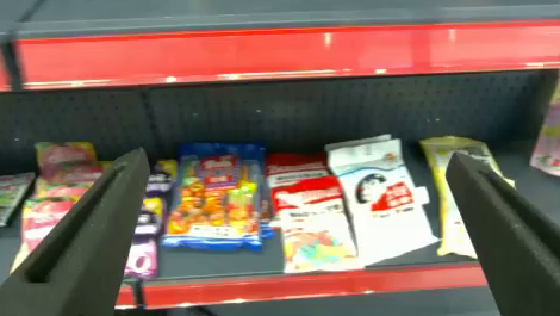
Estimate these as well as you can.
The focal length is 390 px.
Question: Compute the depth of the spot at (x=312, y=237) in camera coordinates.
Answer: Roughly 25.0 in from the viewpoint.

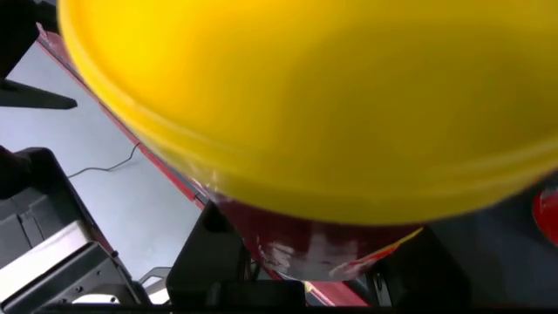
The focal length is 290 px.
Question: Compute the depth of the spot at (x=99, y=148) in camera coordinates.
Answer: Roughly 58.9 in from the viewpoint.

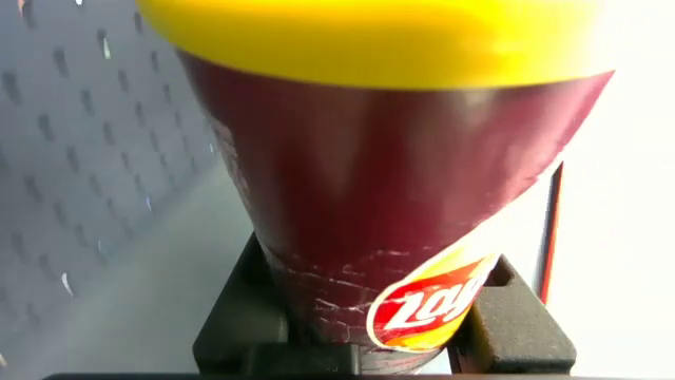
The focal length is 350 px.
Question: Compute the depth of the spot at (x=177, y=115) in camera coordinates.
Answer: Roughly 10.8 in from the viewpoint.

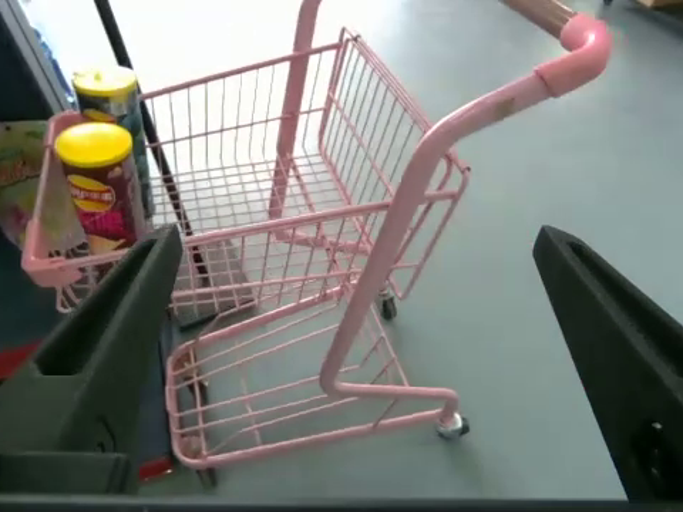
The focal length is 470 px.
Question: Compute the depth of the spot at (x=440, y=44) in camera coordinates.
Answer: Roughly 96.2 in from the viewpoint.

